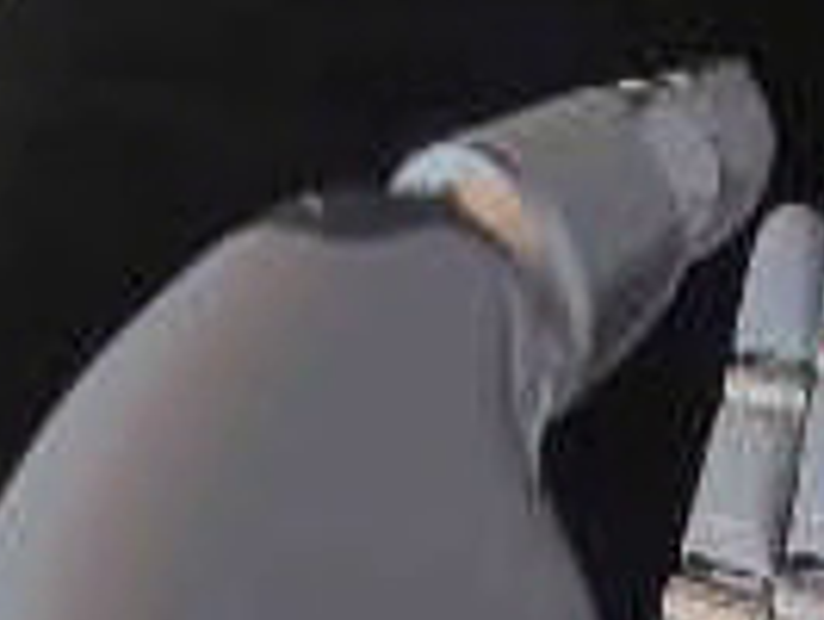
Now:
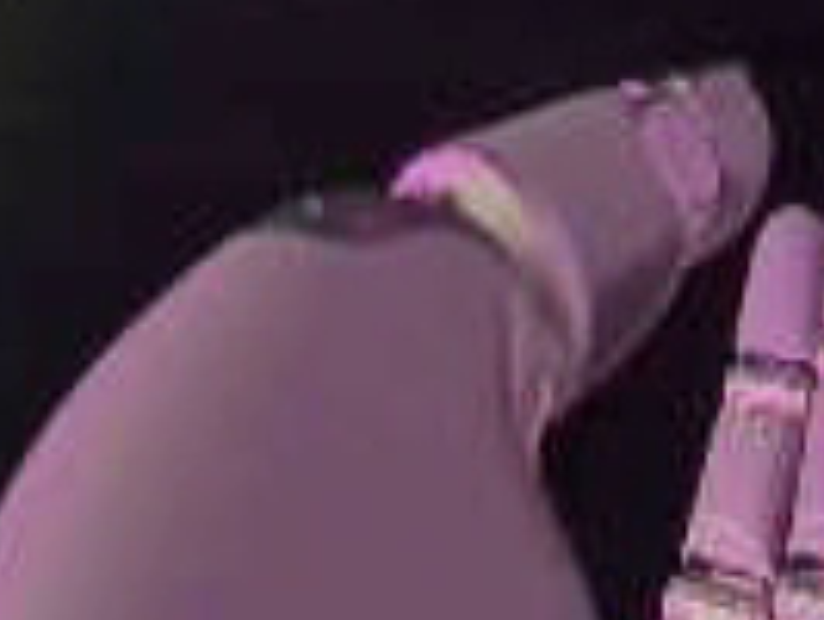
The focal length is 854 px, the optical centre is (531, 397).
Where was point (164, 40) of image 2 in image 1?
[168, 21]
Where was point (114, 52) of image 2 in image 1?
[118, 36]
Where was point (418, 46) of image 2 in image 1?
[426, 18]
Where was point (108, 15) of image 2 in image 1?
out of view
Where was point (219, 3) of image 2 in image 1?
out of view
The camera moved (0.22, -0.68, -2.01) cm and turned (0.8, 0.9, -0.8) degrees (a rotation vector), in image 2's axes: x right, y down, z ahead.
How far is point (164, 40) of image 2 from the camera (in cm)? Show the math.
Same point in image 1: (168, 21)
Lens distortion: too large to triangulate
Depth by eye ≈ 104.8 cm
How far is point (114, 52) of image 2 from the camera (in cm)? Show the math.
Same point in image 1: (118, 36)
Lens distortion: too large to triangulate
Depth by eye ≈ 108.2 cm
